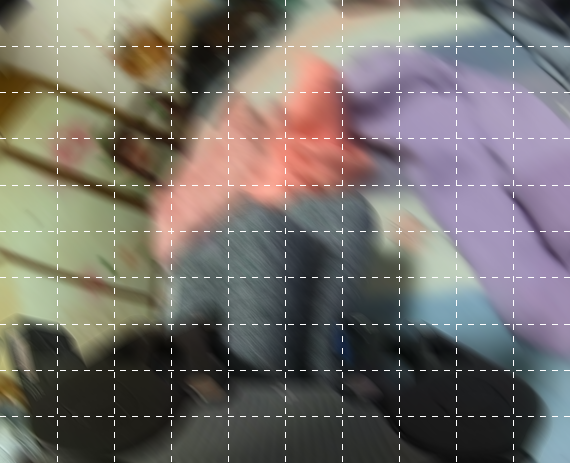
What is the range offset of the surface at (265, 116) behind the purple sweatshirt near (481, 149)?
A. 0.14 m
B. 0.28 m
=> B.
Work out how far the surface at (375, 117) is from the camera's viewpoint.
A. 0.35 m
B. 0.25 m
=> B.
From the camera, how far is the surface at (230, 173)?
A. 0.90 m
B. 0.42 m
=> B.
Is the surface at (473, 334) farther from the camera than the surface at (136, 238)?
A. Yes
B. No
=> B.
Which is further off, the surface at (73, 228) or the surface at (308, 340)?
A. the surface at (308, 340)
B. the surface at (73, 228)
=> B.
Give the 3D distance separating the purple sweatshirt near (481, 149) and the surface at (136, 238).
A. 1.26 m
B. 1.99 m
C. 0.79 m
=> B.
